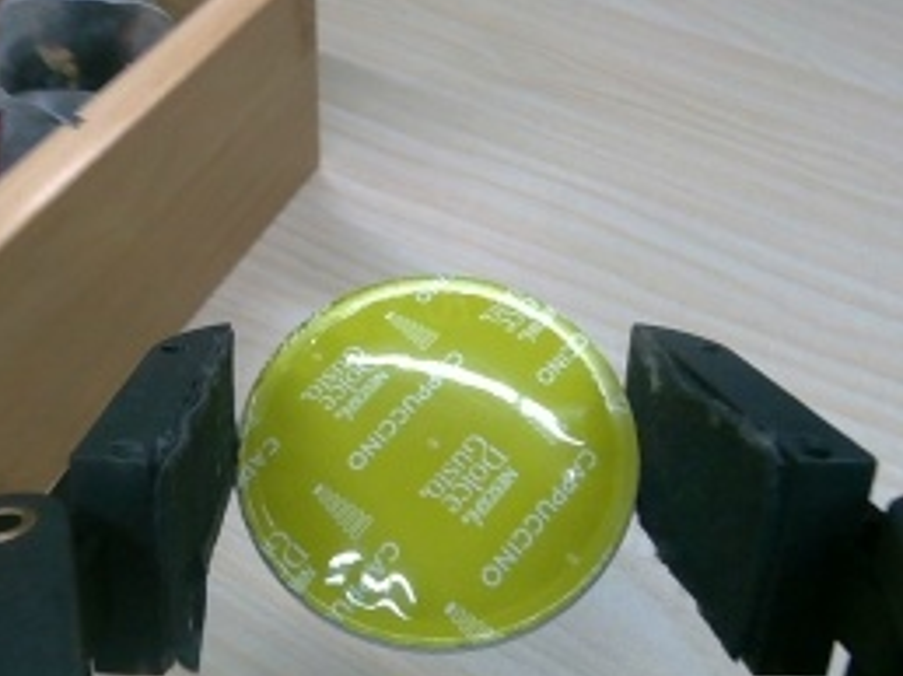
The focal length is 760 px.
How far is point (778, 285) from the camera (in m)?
0.235
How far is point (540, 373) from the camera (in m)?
0.090
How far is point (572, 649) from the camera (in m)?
0.173
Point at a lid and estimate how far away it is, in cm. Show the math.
Position in the image: (439, 439)
Edge pixels: (243, 464), (635, 464)
Span in the image = 635 - 243 = 392 px
Real span ≈ 4.6 cm
Depth = focal length · real span / span in the image = 760 · 4.6 / 392 = 8.9 cm
